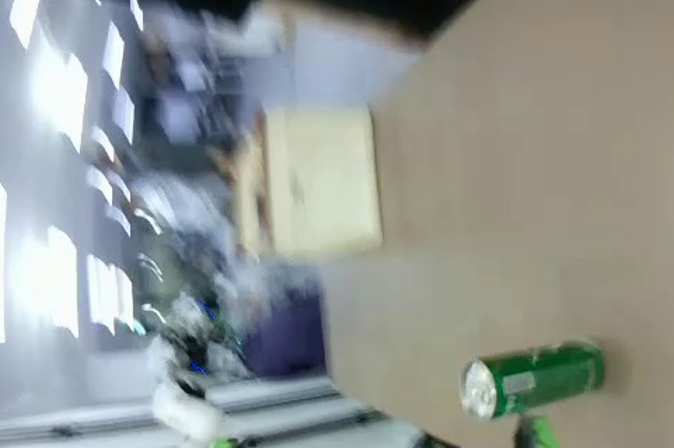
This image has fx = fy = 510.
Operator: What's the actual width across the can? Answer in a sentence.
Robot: That'd be about 4.7 centimetres.
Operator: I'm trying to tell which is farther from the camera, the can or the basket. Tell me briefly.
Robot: The basket.
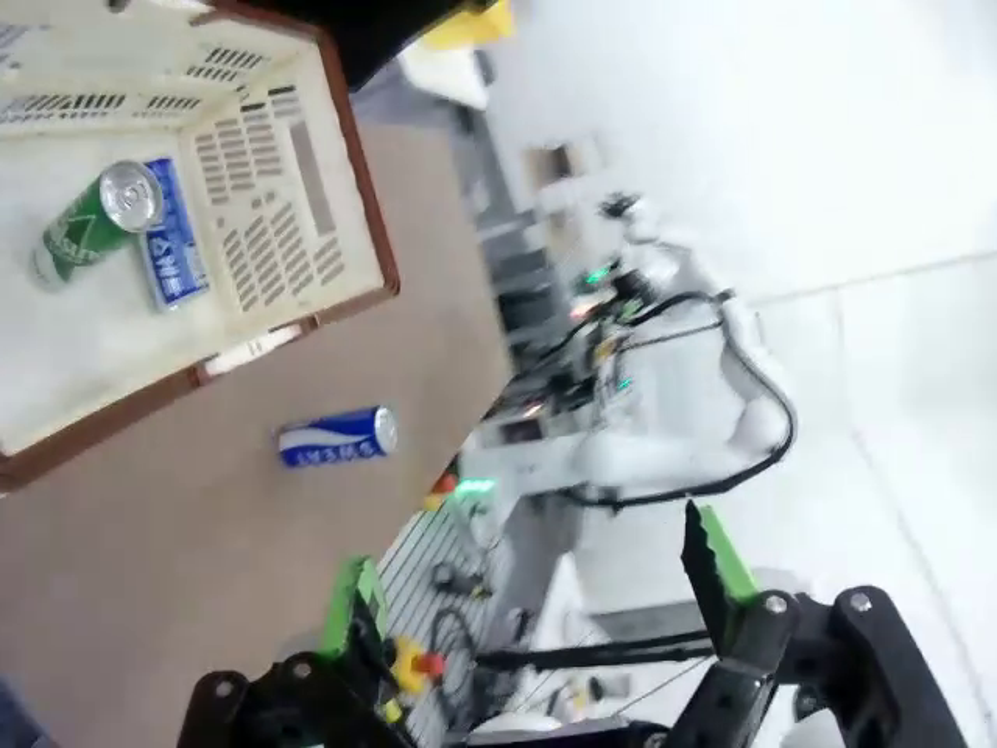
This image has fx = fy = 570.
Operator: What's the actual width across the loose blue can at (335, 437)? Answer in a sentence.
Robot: That'd be about 4.9 centimetres.
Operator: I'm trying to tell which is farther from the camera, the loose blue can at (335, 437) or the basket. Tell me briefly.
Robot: The loose blue can.
